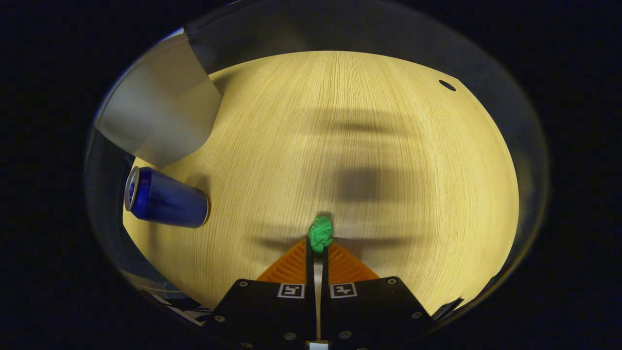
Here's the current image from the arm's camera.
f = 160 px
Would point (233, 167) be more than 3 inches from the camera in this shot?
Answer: yes
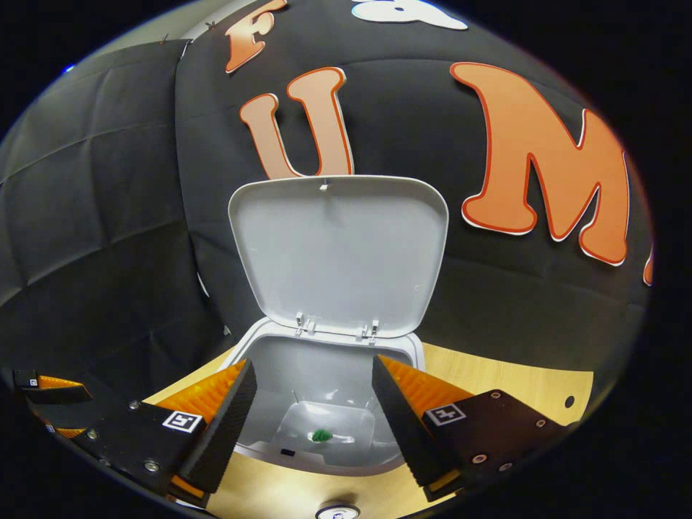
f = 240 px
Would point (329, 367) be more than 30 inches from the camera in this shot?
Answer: no
